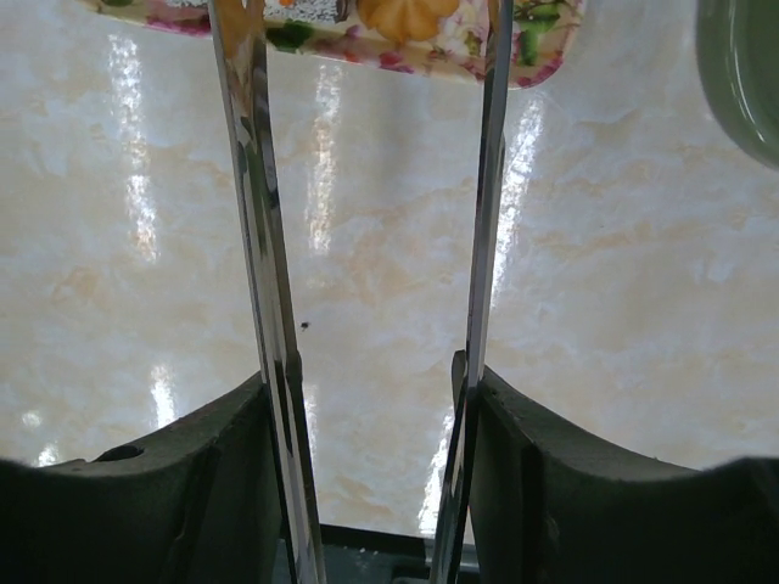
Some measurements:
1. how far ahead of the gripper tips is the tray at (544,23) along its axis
5.3 inches
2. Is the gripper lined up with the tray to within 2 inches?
No
